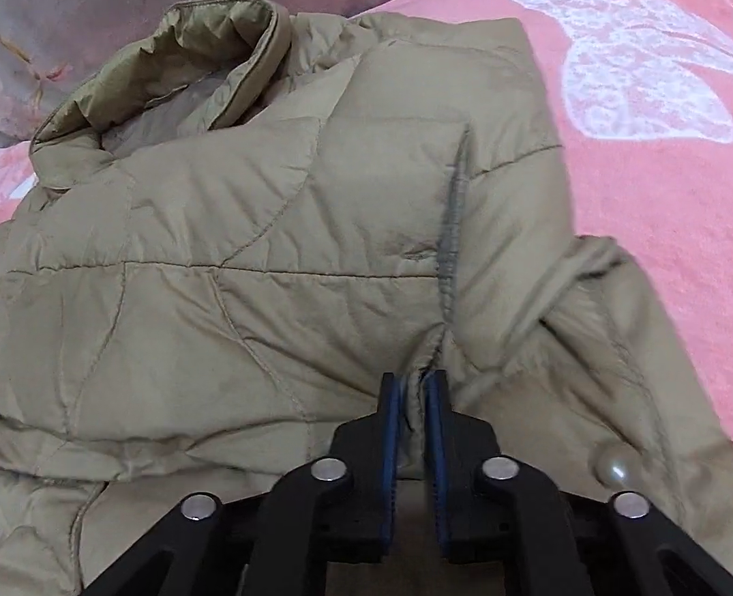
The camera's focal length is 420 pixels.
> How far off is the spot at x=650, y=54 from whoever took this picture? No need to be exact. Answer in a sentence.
The depth is 8 inches.
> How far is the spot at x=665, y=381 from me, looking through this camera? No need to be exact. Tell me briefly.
Depth: 4 inches.
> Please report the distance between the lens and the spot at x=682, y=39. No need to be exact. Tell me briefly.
Somewhere near 8 inches.
